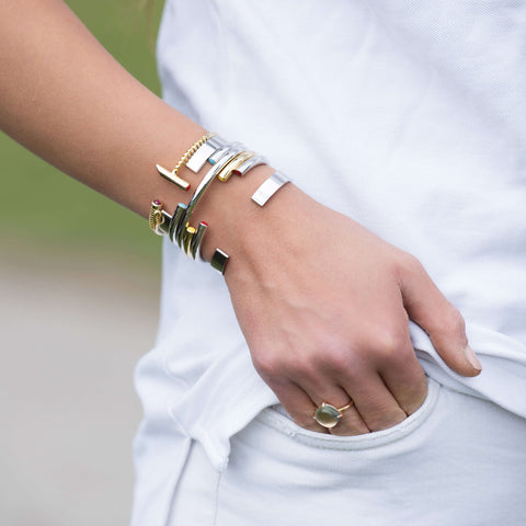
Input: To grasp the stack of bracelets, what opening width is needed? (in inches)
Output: 2.2 inches wide.
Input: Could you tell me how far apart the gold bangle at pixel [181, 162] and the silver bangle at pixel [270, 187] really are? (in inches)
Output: About 1.7 inches, straight-line.
